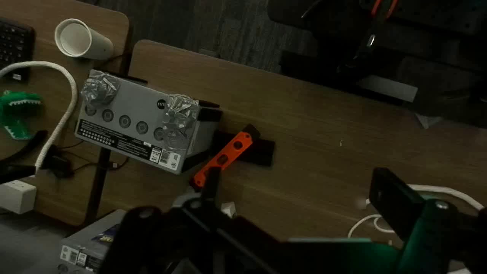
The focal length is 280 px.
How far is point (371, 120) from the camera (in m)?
0.67
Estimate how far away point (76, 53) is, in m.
0.67
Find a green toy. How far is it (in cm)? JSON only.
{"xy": [15, 98], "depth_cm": 72.8}
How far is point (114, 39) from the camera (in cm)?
74.2
